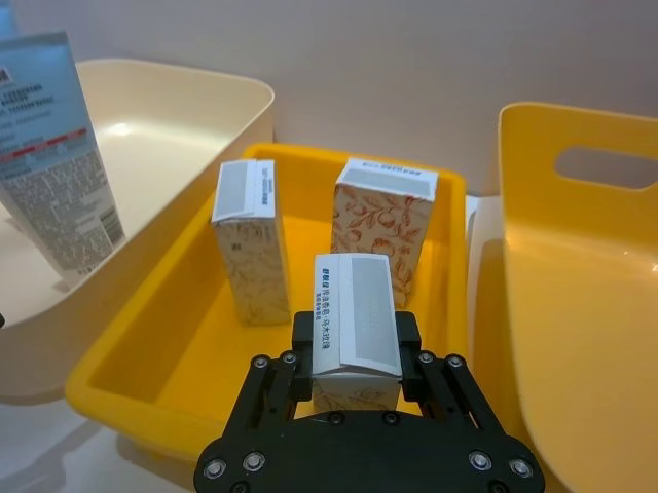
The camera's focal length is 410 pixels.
Distance (the point at 251,297, the point at 75,112) (millimeters): 150
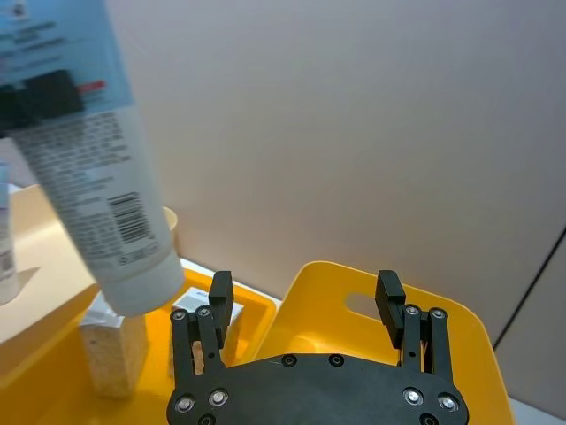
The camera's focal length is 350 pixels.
Distance (the point at 497,136, the point at 391,253) (millimeters): 171
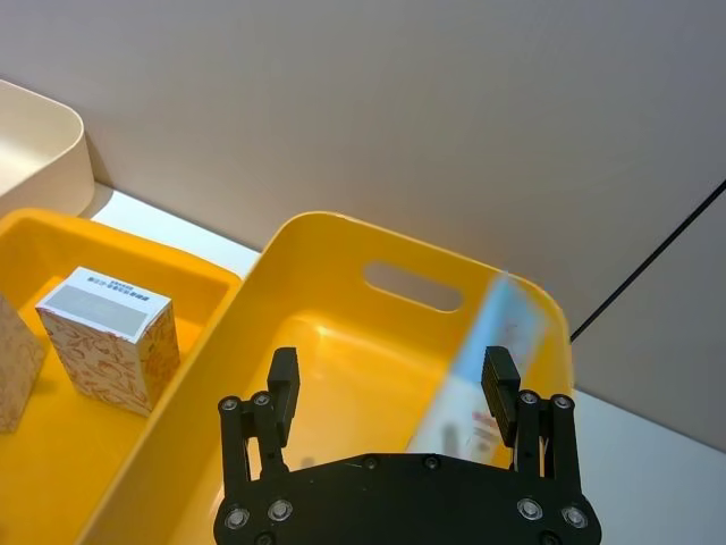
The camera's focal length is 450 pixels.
Distance (the point at 87,115, the point at 403,105) (millimeters): 298
